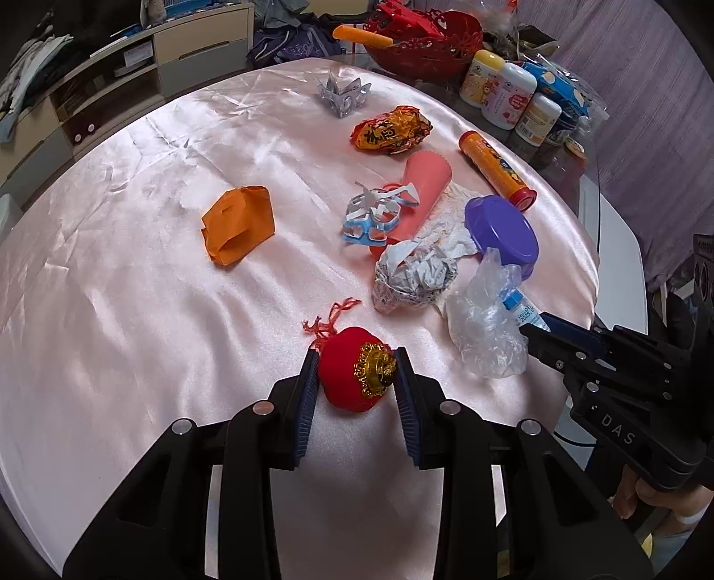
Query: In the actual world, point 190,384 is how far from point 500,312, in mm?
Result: ~166 mm
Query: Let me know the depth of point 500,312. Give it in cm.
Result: ~13.1 cm
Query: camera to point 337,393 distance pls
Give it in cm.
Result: ~11.1 cm
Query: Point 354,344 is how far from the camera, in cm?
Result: ~11.2 cm
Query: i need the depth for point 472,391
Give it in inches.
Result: ~5.5 in
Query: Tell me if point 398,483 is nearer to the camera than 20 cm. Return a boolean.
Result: True
